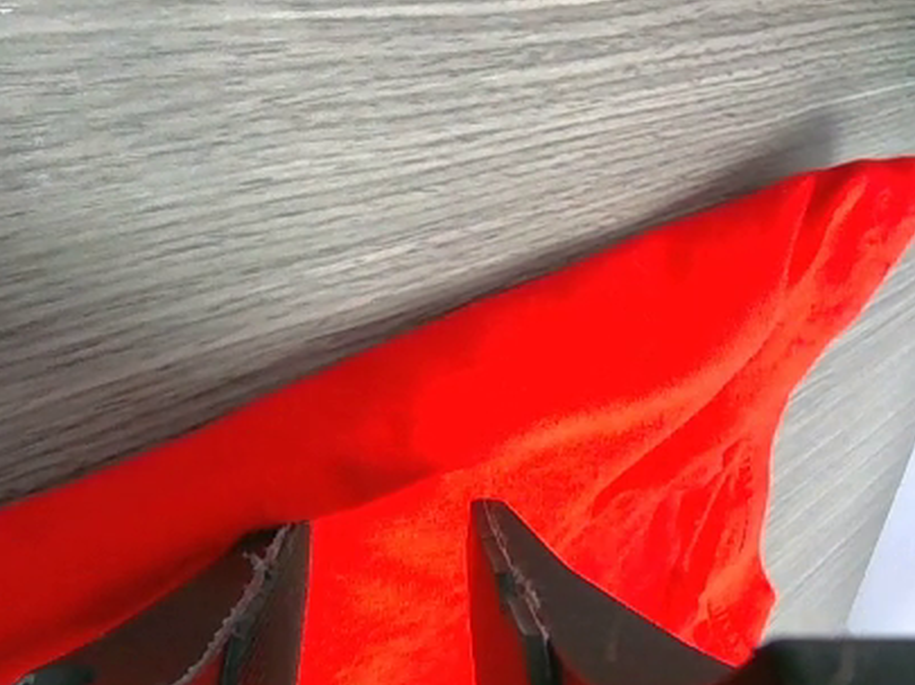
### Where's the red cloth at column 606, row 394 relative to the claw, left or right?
right

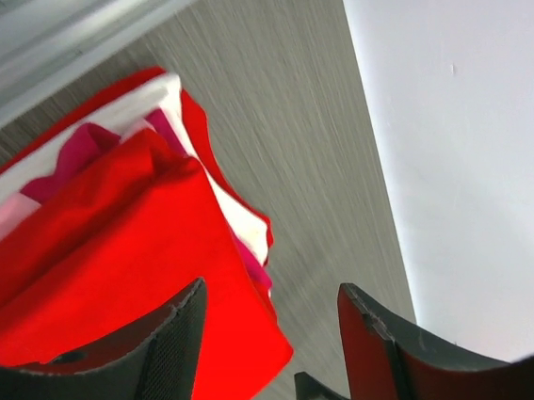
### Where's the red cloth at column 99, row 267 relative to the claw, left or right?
left

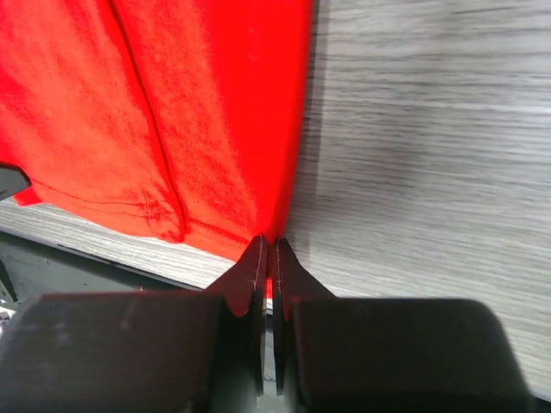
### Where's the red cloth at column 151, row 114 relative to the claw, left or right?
left

